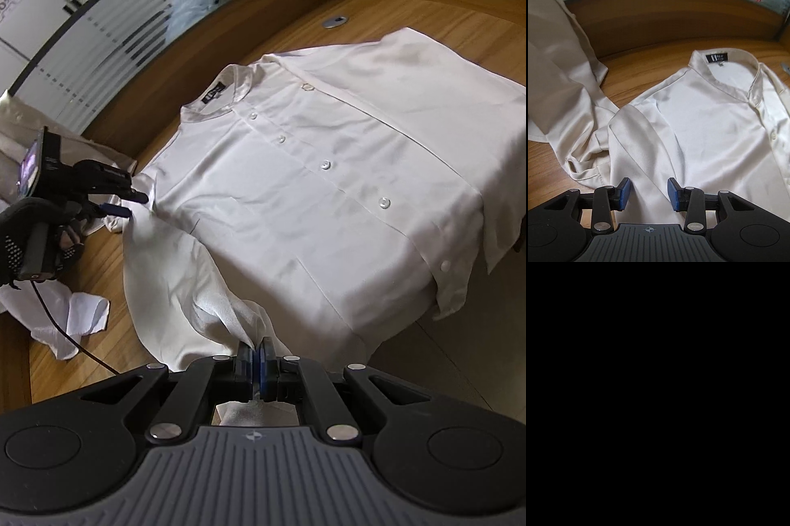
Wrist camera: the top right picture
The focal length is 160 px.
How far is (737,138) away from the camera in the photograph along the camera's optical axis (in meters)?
0.18

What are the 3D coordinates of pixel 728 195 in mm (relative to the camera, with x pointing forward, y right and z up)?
(77, 39, -36)

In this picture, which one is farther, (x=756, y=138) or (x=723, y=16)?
(x=723, y=16)

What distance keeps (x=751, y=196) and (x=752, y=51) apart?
1.114 ft

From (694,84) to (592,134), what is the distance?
14.9cm

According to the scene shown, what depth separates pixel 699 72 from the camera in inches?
8.59

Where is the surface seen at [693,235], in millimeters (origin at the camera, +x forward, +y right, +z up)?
(47, 13, -37)

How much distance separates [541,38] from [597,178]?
0.16 m

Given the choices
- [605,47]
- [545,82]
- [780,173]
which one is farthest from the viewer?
[605,47]

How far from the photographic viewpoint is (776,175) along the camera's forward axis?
0.17 meters

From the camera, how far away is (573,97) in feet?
0.53

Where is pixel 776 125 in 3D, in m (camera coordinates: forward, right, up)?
(0.202, 0.188, 0.012)

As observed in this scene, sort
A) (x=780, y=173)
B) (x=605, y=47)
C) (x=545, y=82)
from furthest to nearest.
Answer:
(x=605, y=47)
(x=780, y=173)
(x=545, y=82)

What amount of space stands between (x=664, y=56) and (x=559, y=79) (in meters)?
0.17

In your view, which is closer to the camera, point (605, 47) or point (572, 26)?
point (572, 26)

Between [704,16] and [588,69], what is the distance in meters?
0.24

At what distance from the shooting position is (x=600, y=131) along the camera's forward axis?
0.518 feet

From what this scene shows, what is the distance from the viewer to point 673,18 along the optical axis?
22.8cm

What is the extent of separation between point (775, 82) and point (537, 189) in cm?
44.0

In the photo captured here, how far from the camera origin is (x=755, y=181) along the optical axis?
6.43 inches

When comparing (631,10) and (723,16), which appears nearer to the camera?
(631,10)

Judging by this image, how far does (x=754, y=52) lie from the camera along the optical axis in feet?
1.00

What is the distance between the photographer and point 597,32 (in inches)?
7.46
